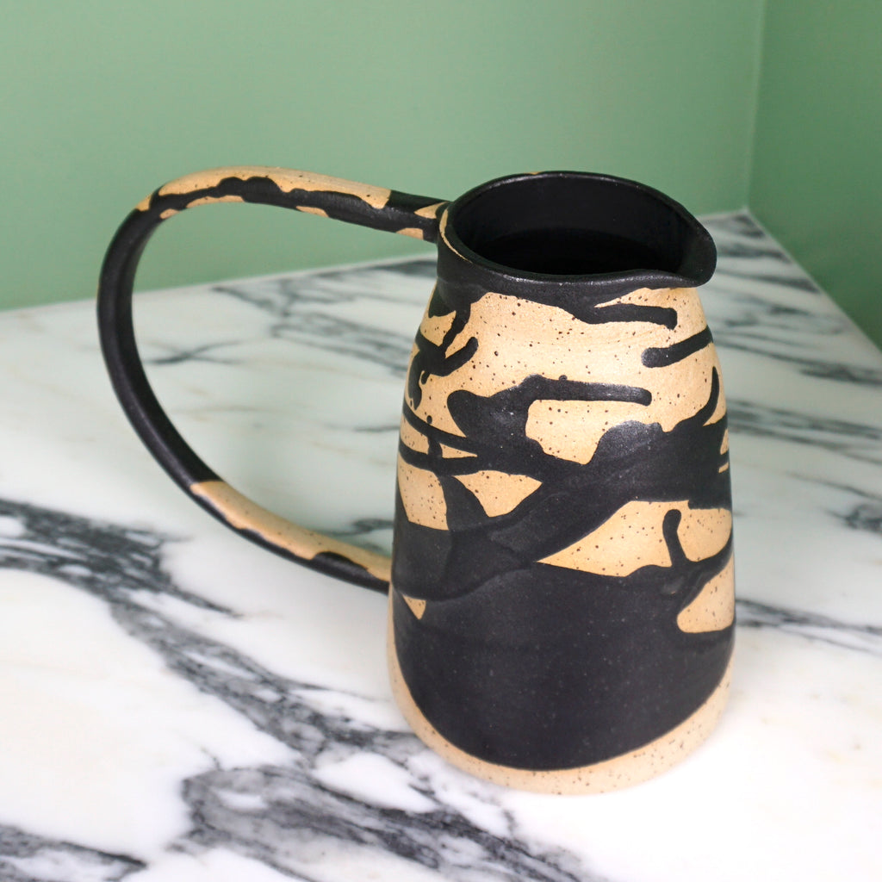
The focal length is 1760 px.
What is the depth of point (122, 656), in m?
0.657
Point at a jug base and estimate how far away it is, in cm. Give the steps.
Location: (580, 775)
Edge pixels: (415, 733), (691, 751)
Apparent size = sqrt((691 - 415)^2 + (751 - 733)^2) = 277 px
Physical size ≈ 9.2 cm
Distance from the camera = focal length * physical size / apparent size = 1760 * 9.2 / 277 = 58.5 cm
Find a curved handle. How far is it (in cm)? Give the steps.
Location: (133, 370)
Edge pixels: (235, 529), (246, 166)
Apparent size = sqrt((246 - 235)^2 + (529 - 166)^2) = 363 px
Physical size ≈ 13.0 cm
Distance from the camera = focal length * physical size / apparent size = 1760 * 13.0 / 363 = 63.0 cm
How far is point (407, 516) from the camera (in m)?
0.567
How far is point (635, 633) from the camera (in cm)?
55.1
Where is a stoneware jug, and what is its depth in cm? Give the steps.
Location: (522, 471)
Edge pixels: (399, 193), (655, 771)
Apparent size = sqrt((655 - 399)^2 + (771 - 193)^2) = 632 px
Physical size ≈ 19.8 cm
Distance from the camera = focal length * physical size / apparent size = 1760 * 19.8 / 632 = 55.1 cm
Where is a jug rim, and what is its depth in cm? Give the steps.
Location: (622, 215)
Edge pixels: (442, 215), (714, 247)
Apparent size = sqrt((714 - 442)^2 + (247 - 215)^2) = 274 px
Physical size ≈ 8.5 cm
Distance from the camera = focal length * physical size / apparent size = 1760 * 8.5 / 274 = 54.6 cm
